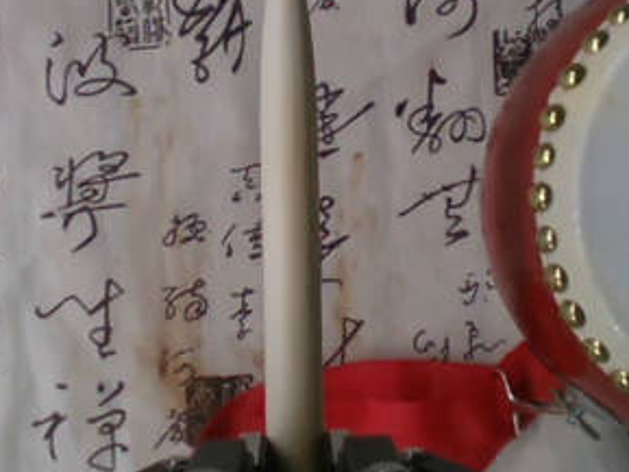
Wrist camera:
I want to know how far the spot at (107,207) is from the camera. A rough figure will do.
About 0.43 meters.
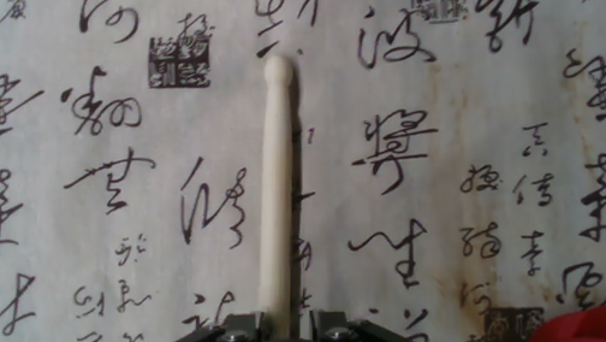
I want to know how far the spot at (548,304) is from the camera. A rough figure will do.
About 0.27 meters.
